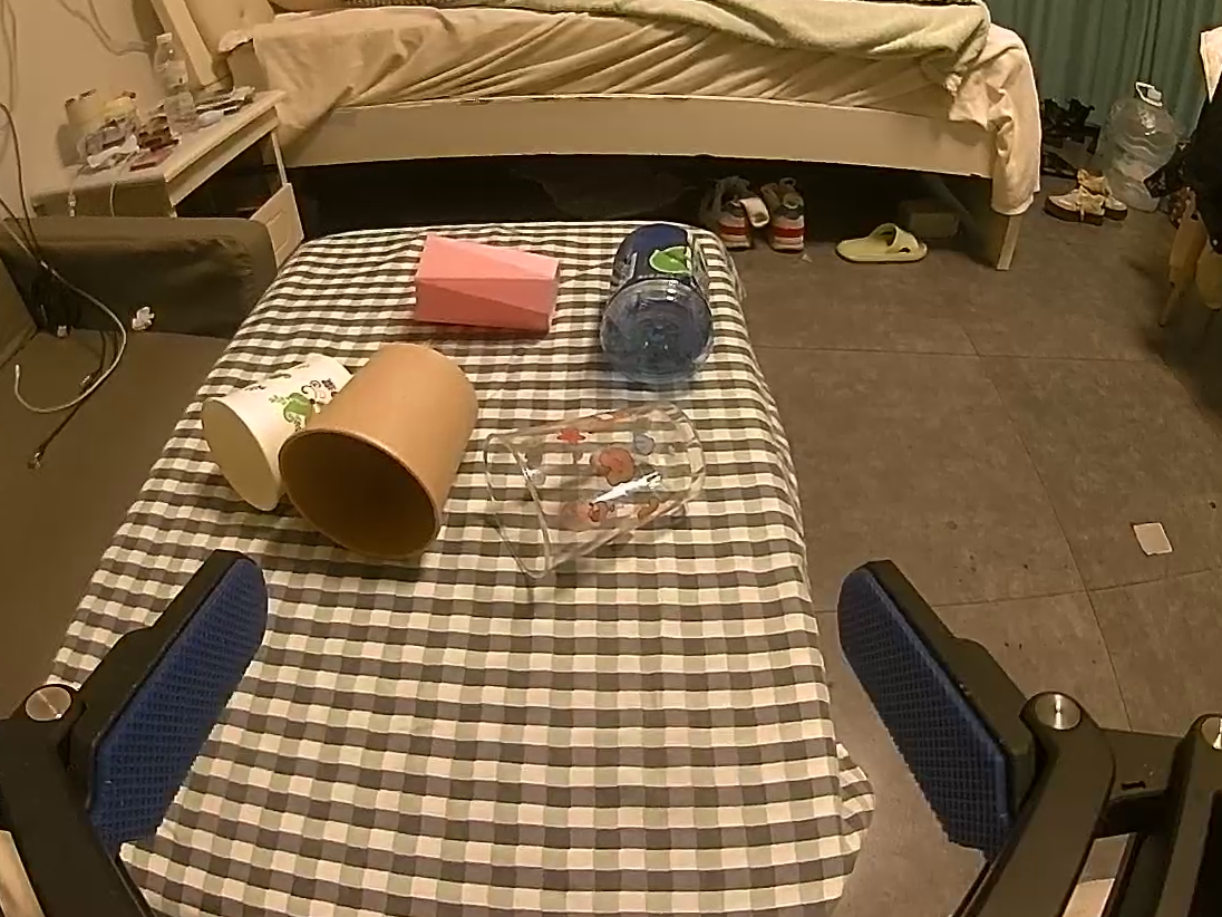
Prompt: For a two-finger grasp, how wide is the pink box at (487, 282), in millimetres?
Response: Maybe 61mm.

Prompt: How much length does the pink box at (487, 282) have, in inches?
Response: 3.9in, roughly.

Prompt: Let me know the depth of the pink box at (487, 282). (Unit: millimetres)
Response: It's roughly 474mm from the lens.

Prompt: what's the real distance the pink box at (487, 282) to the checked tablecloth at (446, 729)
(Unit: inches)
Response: Straight line: 11.7in.

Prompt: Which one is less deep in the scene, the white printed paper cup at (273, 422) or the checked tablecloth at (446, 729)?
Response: Closer: the checked tablecloth

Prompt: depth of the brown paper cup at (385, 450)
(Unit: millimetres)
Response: Roughly 301mm from the viewpoint.

